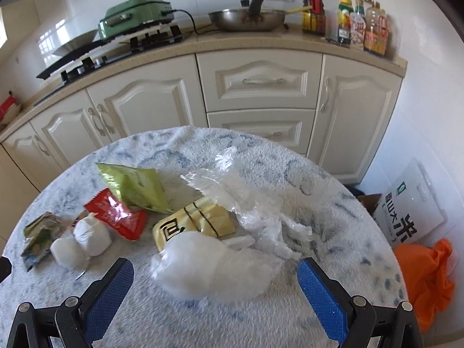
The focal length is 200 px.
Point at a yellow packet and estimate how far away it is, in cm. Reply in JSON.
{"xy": [193, 225], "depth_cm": 15.0}
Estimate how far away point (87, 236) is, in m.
0.150
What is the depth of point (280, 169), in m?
0.202
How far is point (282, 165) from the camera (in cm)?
20.6
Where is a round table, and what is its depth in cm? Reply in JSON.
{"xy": [186, 344], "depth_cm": 11.7}
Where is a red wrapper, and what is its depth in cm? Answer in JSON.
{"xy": [116, 214], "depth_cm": 17.8}
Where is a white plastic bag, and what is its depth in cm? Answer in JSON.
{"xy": [215, 274], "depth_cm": 11.0}
